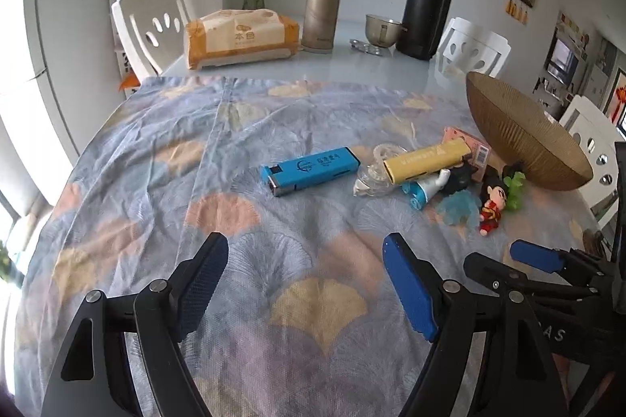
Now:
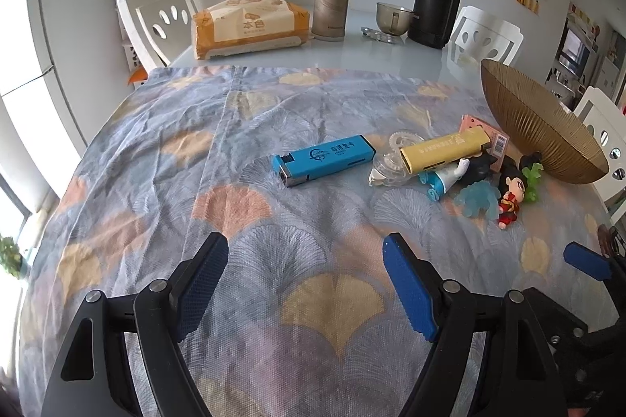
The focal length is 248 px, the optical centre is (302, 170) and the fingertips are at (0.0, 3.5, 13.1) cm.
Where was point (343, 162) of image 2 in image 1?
[329, 173]
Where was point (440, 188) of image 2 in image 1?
[422, 197]
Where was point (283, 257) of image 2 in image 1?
[271, 262]
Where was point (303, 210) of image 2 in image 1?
[290, 218]
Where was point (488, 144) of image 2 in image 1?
[469, 155]
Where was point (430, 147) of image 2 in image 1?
[412, 159]
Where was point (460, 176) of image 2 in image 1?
[442, 186]
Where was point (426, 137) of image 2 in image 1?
[410, 148]
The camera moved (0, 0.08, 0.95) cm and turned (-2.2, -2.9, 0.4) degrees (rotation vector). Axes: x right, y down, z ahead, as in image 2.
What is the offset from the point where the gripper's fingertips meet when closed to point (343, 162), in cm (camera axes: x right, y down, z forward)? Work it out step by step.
Same point in image 1: (329, 173)
Lens distortion: small
Without the rotation = (329, 173) rotated by (2.2, 2.9, -0.4) degrees = (342, 163)
Shift in x = 342 - 343 = -1 px, too small to triangulate
Depth ≈ 18.5 cm
Right of the camera = (x - centre x) * depth / focal length = (343 - 302) * 18.5 / 248 = 3.1 cm
Down from the camera = (y - centre y) * depth / focal length = (162 - 170) * 18.5 / 248 = -0.6 cm
From the fingertips = (right, down, depth) - fingertips = (3.1, -0.6, 18.5) - (0.0, 3.5, 13.1) = (3.1, -4.1, 5.4) cm
Would closing now pinch that exact spot? no
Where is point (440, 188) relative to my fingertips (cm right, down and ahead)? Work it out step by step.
Same point in image 1: (422, 197)
Lens distortion: too large to triangulate
Depth ≈ 17.0 cm
Right of the camera ≈ 10.6 cm
Down from the camera ≈ 1.4 cm
From the fingertips = (right, down, depth) - fingertips = (10.6, 1.4, 17.0) - (0.0, 3.5, 13.1) = (10.6, -2.1, 3.9) cm
Would closing now pinch that exact spot? no
